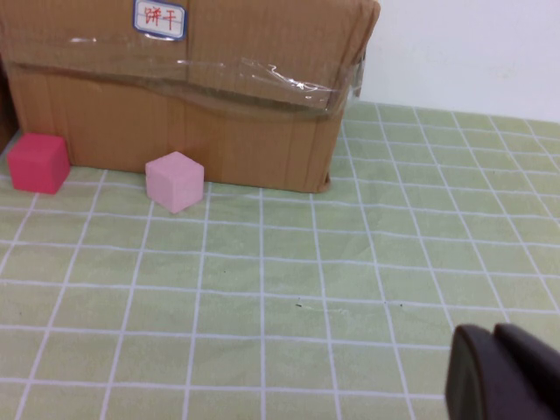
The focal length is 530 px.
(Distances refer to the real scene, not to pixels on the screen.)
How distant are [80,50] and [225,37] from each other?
0.115m

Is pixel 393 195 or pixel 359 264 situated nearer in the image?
pixel 359 264

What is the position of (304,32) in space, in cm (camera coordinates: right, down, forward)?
(2.1, -14.7, 41.4)

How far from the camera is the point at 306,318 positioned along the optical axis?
0.414 metres

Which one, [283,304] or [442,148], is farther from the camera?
[442,148]

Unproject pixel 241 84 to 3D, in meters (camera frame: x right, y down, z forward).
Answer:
(-0.031, -0.115, 0.444)

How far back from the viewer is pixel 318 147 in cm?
50.5

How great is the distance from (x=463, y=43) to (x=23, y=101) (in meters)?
0.516

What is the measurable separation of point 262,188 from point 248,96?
10.7 centimetres

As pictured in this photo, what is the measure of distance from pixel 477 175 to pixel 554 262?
0.142m

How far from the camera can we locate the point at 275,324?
0.405 meters

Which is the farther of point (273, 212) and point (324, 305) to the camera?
point (273, 212)

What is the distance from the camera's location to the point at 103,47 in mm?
420

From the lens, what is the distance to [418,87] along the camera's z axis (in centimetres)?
71.4

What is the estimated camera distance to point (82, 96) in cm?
45.3

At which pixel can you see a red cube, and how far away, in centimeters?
(37,162), 45.3 centimeters

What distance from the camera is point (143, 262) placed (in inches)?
16.98

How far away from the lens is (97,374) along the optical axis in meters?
0.351
